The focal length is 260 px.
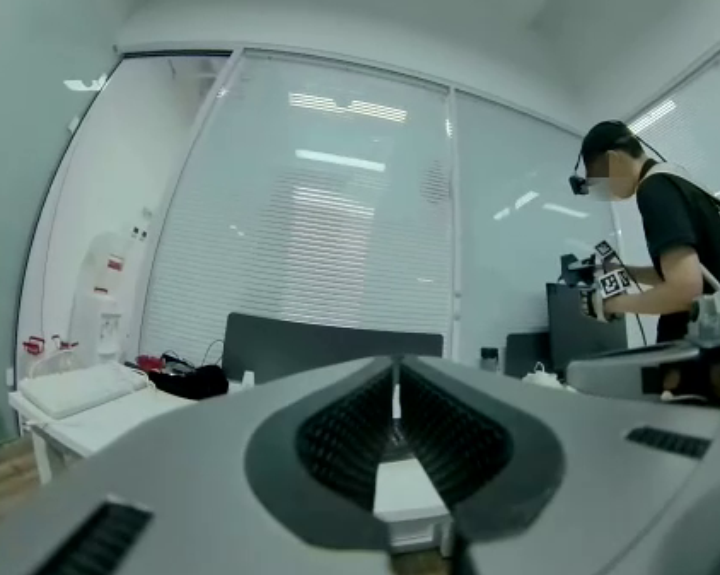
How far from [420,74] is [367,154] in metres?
0.640

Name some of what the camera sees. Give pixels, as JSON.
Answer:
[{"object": "desk", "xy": [104, 429]}]

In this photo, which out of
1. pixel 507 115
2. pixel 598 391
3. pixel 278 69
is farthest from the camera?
pixel 507 115

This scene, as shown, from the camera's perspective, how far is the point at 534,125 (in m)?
1.174

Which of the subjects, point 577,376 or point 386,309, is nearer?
point 577,376

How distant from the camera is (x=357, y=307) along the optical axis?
3.215 ft

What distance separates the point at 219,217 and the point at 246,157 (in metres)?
0.285

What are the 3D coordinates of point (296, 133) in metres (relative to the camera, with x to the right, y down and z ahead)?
(-0.305, -0.674, 1.014)

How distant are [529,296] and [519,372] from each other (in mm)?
353

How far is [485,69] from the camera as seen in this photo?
1155 millimetres

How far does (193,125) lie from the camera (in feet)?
3.034

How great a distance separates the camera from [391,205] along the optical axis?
3.393ft

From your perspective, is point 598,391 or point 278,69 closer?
point 598,391

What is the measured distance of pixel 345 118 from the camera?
1.051 metres

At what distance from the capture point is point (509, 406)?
69 millimetres

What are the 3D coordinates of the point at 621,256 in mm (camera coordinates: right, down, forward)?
(1660, -114, 1157)

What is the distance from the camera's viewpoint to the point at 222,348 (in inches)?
34.41

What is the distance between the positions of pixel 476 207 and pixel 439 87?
0.764 meters
